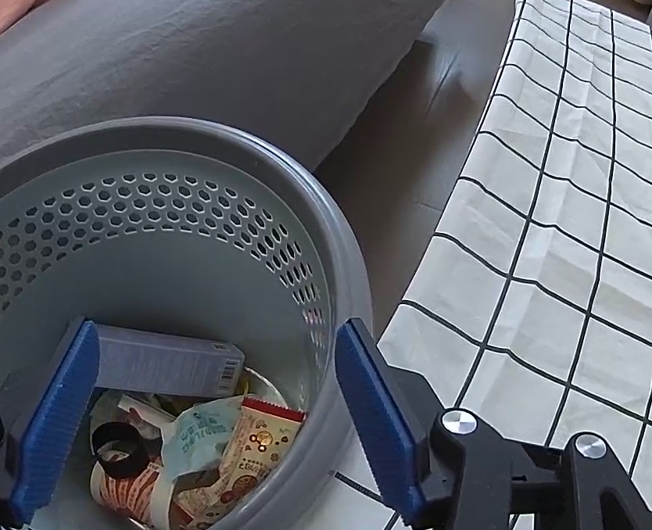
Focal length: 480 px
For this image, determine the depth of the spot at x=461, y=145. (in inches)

37.6 in

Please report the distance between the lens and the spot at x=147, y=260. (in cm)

34.0 cm

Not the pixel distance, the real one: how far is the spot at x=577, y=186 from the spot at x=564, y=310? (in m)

0.084 m

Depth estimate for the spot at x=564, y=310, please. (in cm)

20.9 cm

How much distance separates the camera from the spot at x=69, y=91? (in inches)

11.5 in

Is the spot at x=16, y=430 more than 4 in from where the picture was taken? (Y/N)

N

